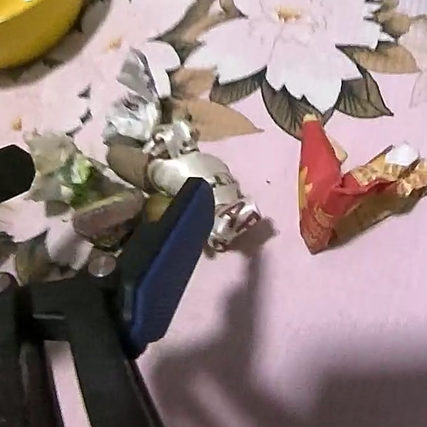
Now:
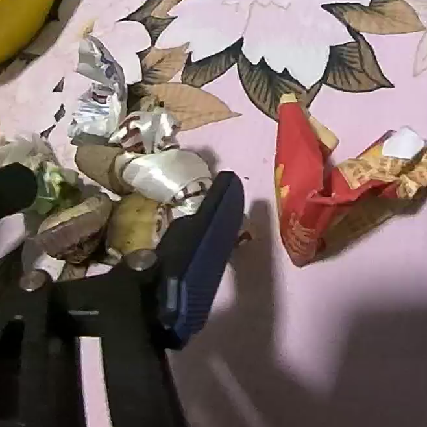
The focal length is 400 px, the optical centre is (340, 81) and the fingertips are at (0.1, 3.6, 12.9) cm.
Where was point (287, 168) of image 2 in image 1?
[310, 169]
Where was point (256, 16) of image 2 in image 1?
[279, 49]
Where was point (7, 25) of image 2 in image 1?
[39, 29]
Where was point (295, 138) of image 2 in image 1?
[317, 147]
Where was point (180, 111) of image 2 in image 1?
[207, 124]
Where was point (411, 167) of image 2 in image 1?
[407, 173]
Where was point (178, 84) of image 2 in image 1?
[206, 100]
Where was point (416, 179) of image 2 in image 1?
[411, 183]
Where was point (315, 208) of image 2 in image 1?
[336, 197]
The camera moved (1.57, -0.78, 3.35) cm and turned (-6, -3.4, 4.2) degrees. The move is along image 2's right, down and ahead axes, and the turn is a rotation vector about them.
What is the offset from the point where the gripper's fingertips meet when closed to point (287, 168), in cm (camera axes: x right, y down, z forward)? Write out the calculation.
Same point in image 1: (310, 169)
Lens distortion: small
Without the rotation = (310, 169) rotated by (6, 3.4, -4.2) degrees = (339, 127)
Parallax in x = 339 − 287 = 52 px
Pixels from centre = 339 − 340 = -1 px
Depth = (focal length × move right − pixels from centre × move ahead) ÷ parallax = (400 × 1.57 − (-1) × 3.35) ÷ 52 = (628 − (-3.35)) ÷ 52 = 631.35 ÷ 52 = 12.1 cm
Right of the camera = (x − centre x) × depth ÷ focal length = (287 − 340) × 12.1 ÷ 400 = -1.6 cm
Down from the camera = (y − centre y) × depth ÷ focal length = (168 − 81) × 12.1 ÷ 400 = 2.6 cm
From the fingertips = (right, down, depth) − fingertips = (-1.6, 2.6, 12.1) − (0.1, 3.6, 12.9) = (-1.7, -1.0, -0.8) cm
Between the fingers? maybe
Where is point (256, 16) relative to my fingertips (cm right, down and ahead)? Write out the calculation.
Same point in image 1: (279, 49)
Lens distortion: small
Without the rotation = (279, 49) rotated by (6, 3.4, -4.2) degrees = (299, 11)
Parallax in x = 299 − 256 = 43 px
Pixels from centre = 299 − 340 = -41 px
Depth = (focal length × move right − pixels from centre × move ahead) ÷ parallax = (400 × 1.57 − (-41) × 3.35) ÷ 43 = (628 − (-137.35)) ÷ 43 = 765.35 ÷ 43 = 17.8 cm
Right of the camera = (x − centre x) × depth ÷ focal length = (256 − 340) × 17.8 ÷ 400 = -3.7 cm
Down from the camera = (y − centre y) × depth ÷ focal length = (16 − 81) × 17.8 ÷ 400 = -2.9 cm
From the fingertips = (right, down, depth) − fingertips = (-3.7, -2.9, 17.8) − (0.1, 3.6, 12.9) = (-3.8, -6.5, 4.9) cm
Between the fingers? no
